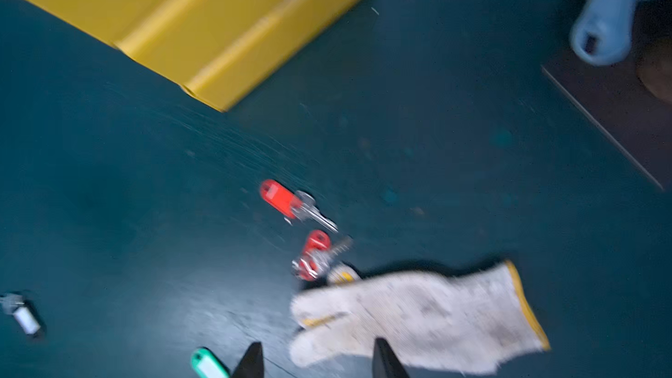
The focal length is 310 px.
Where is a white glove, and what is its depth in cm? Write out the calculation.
Location: (419, 314)
Opposite edges: (296, 322), (535, 316)
Apparent size = sqrt((535 - 296)**2 + (322 - 316)**2) = 239 px
True size ~ 22.0 cm
Depth = focal length * true size / apparent size = 310 * 22.0 / 239 = 28.5 cm
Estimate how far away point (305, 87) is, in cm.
32.5
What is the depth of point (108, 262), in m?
0.358
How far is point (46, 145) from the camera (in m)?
0.377
